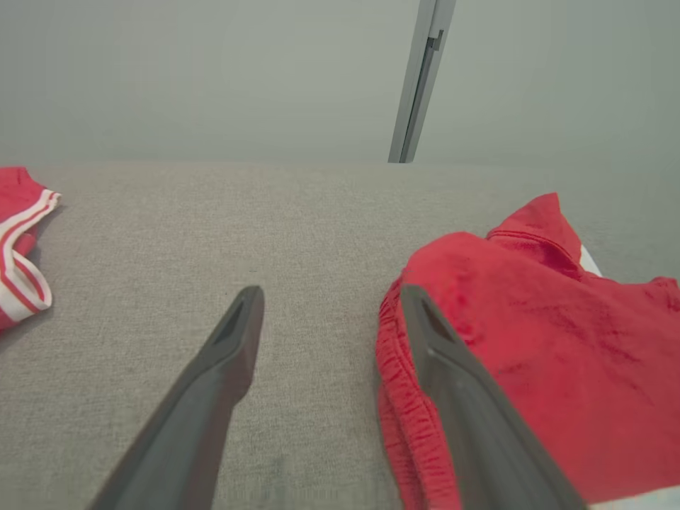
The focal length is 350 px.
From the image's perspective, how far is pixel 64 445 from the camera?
0.15 meters

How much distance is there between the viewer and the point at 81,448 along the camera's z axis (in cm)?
15.2

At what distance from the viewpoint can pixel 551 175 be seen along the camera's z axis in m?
0.50

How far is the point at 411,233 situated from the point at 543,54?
656mm

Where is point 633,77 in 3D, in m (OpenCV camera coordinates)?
(0.663, -0.402, 0.769)

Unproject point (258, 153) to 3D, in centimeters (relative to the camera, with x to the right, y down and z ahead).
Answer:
(-16.4, -20.3, 70.2)

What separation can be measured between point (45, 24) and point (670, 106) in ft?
4.26

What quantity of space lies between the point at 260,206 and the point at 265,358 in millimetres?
170

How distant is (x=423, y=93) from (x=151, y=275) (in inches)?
25.88

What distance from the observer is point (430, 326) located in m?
0.09

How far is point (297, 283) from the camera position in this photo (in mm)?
247

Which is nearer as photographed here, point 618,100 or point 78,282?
point 78,282

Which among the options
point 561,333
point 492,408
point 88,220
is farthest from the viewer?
point 88,220

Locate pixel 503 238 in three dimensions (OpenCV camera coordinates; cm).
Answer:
(11.6, -1.2, 24.6)

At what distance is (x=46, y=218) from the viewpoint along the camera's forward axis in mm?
285

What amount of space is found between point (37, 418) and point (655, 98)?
1.20 m

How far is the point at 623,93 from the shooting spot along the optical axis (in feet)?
2.59

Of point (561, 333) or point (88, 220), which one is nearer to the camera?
point (561, 333)

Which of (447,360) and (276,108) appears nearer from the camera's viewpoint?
(447,360)

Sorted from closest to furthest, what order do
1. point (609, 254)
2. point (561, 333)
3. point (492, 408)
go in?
point (492, 408) < point (561, 333) < point (609, 254)

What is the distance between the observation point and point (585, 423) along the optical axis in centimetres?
16.0

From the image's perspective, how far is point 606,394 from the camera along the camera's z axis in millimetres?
171

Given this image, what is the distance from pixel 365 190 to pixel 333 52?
38.7 cm
